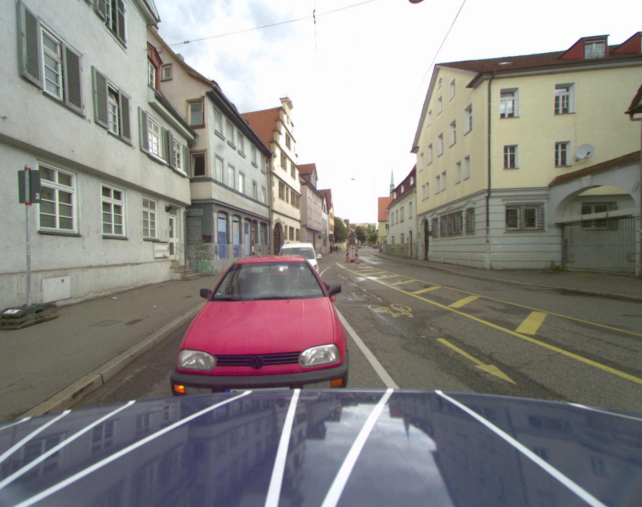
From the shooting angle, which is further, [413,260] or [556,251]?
[413,260]

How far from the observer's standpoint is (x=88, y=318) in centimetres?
578

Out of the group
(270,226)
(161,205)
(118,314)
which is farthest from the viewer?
(270,226)

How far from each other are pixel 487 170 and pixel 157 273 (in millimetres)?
17577

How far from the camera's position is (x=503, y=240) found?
16.4 m

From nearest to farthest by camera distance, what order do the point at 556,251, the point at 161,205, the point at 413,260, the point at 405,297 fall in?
the point at 405,297 < the point at 161,205 < the point at 556,251 < the point at 413,260

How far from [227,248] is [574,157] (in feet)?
64.2

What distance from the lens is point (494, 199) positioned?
53.9 ft

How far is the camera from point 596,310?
760 cm

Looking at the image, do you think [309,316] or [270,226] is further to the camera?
[270,226]

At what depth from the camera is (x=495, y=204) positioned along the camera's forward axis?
53.9ft

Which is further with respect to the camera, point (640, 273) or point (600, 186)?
point (600, 186)

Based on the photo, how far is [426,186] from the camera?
25.8 metres

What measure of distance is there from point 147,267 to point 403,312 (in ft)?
29.2

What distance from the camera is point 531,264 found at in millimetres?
16315

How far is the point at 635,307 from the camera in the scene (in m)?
8.16

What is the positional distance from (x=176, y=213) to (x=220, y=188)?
304 cm

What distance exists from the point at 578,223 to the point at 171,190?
68.9ft

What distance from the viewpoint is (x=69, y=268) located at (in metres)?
6.38

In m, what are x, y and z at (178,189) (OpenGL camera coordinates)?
(-6.53, 2.88, -11.88)

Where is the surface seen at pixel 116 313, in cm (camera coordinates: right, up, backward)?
(-501, -146, -630)

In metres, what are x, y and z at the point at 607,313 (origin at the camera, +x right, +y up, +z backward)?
(6.73, -1.43, -7.20)

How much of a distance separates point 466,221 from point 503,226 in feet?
8.23
